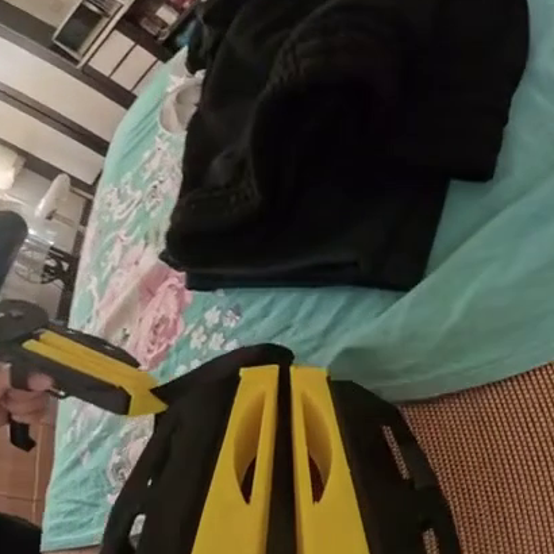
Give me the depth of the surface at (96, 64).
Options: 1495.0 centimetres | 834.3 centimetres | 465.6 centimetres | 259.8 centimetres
259.8 centimetres
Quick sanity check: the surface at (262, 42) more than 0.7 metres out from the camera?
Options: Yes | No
No
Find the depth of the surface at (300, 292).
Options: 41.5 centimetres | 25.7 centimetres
25.7 centimetres
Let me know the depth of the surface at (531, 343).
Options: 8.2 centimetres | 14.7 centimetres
14.7 centimetres
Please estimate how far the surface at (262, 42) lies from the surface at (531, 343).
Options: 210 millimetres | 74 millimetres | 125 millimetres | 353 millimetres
353 millimetres
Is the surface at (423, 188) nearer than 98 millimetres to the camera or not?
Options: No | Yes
No
